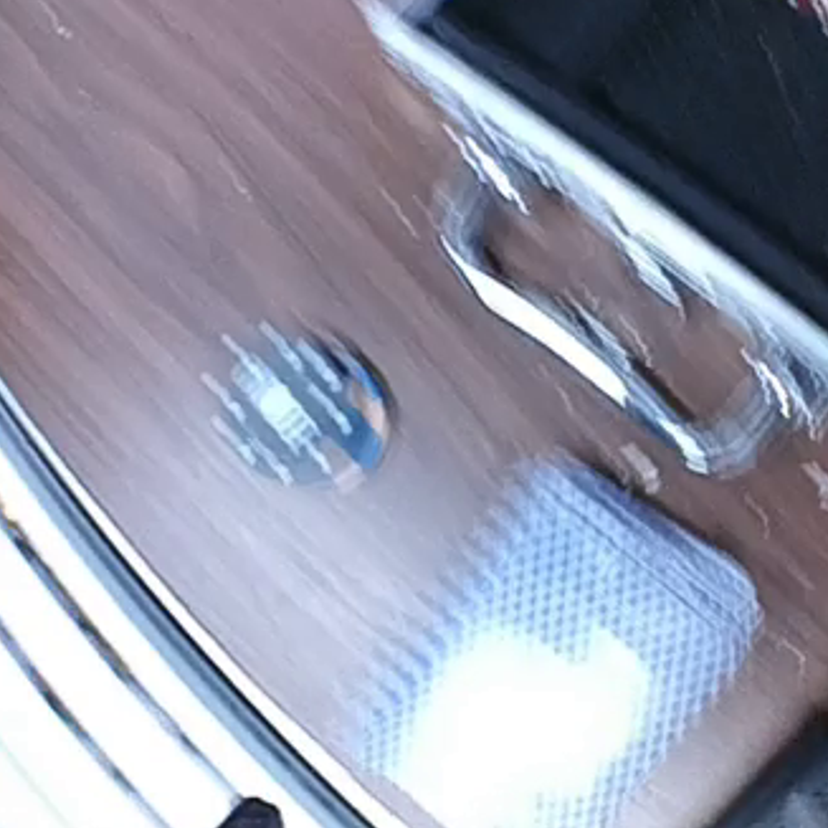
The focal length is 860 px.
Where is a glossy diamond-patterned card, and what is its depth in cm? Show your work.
Pixel: (596, 626)
Endpoints: (443, 597), (665, 753)
Span in pixels = √((665 - 443)² + (753 - 597)²) = 271 px
Physical span ≈ 6.6 cm
Depth = focal length × physical span / span in pixels = 860 × 6.6 / 271 = 20.9 cm
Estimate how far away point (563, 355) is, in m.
0.232
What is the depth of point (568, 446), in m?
0.235
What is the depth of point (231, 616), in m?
0.238
